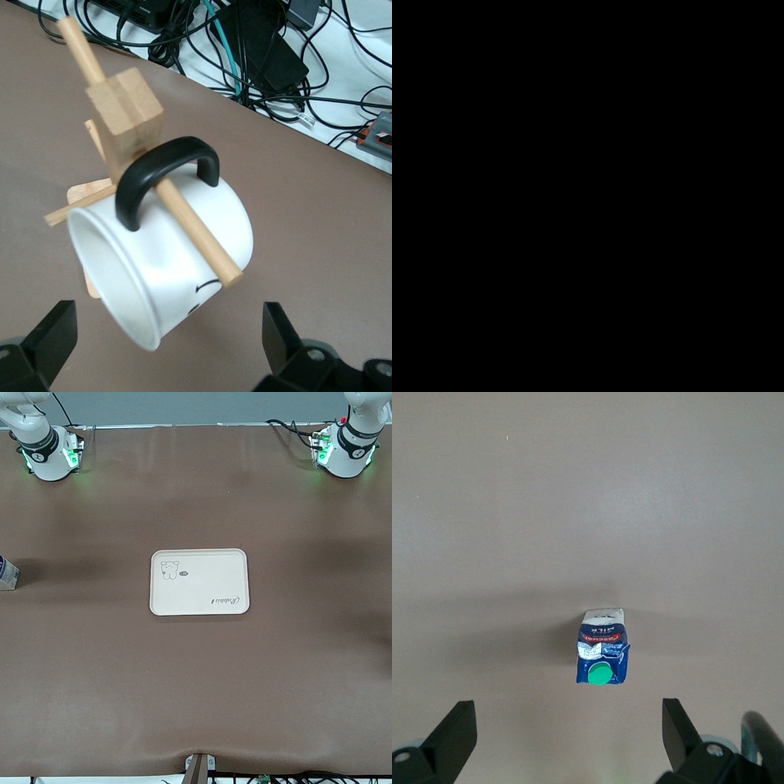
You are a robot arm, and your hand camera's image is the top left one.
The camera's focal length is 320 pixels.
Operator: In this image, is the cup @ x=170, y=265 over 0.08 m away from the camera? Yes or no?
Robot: yes
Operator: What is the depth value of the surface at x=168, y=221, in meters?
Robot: 0.166 m
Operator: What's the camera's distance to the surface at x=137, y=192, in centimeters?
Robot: 14.4 cm
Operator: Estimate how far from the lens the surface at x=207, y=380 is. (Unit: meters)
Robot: 0.419 m
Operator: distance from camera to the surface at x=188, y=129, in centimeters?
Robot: 51.3 cm
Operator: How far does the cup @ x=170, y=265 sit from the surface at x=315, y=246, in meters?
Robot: 0.394 m
